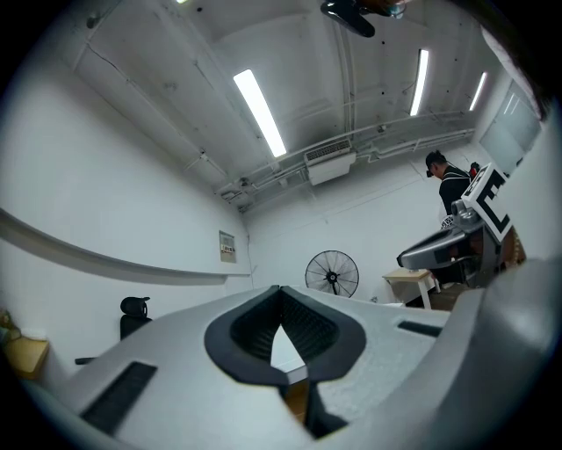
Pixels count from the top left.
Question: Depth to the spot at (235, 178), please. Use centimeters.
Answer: roughly 238.7 cm

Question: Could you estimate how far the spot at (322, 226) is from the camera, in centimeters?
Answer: roughly 254.3 cm

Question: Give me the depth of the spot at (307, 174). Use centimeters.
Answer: roughly 278.9 cm

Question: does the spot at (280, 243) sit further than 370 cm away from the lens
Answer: no

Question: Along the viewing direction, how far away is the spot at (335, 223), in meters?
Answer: roughly 2.479 m

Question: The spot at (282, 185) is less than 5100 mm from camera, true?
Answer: yes

